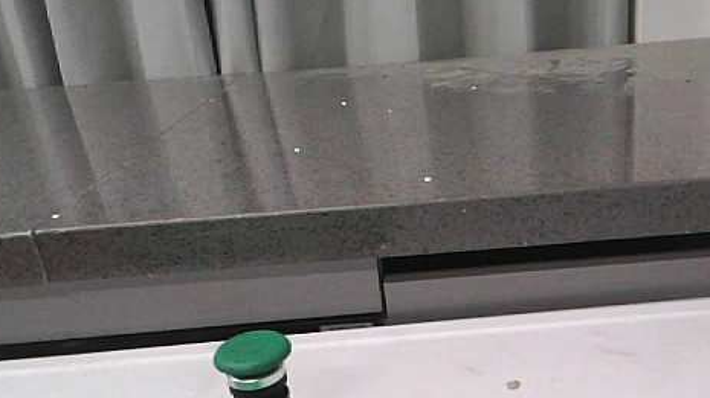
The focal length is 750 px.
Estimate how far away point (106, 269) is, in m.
0.52
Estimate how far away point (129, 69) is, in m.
1.14
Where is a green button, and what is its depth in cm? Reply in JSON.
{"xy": [254, 354], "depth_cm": 38.4}
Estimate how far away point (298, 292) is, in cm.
55.0
